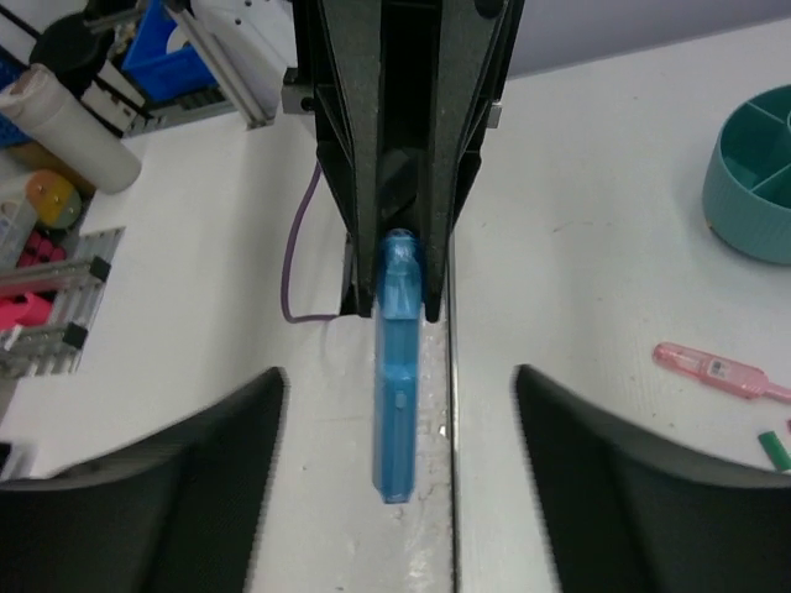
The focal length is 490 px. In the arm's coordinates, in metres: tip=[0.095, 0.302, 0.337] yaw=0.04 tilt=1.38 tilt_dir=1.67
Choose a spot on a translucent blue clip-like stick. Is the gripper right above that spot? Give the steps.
Translucent blue clip-like stick: pixel (396, 321)
Spot straight below the gripper: (400, 362)
Error right in the image ≈ 0.007 m
Error up in the image ≈ 0.001 m
Image right, in the arm's axes = (cos(yaw), sin(yaw)) = (cos(0.04), sin(0.04)) = (0.999, 0.040)
Image up, in the arm's axes = (-sin(yaw), cos(yaw)) = (-0.040, 0.999)
Move = error right × image right + error up × image up = 0.007 × (0.999, 0.040) + 0.001 × (-0.040, 0.999) = (0.007, 0.001) m
Goal = tip + move = (0.095, 0.302) + (0.007, 0.001) = (0.102, 0.303) m
Length of the move = √(0.007² + 0.001²) = 0.007 m
Lined up (within 0.02 m)? 0.007 < 0.02, so yes
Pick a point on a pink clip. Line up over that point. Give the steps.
Pink clip: pixel (717, 367)
Spot straight below the gripper: (400, 362)
Error right in the image ≈ 0.187 m
Error up in the image ≈ 0.096 m
Image right, in the arm's axes = (cos(yaw), sin(yaw)) = (cos(0.04), sin(0.04)) = (0.999, 0.040)
Image up, in the arm's axes = (-sin(yaw), cos(yaw)) = (-0.040, 0.999)
Move = error right × image right + error up × image up = 0.187 × (0.999, 0.040) + 0.096 × (-0.040, 0.999) = (0.183, 0.103) m
Goal = tip + move = (0.095, 0.302) + (0.183, 0.103) = (0.278, 0.405) m
Length of the move = √(0.183² + 0.103²) = 0.210 m
Lined up to begin with (within 0.02 m)? 0.210 ≥ 0.02, so no
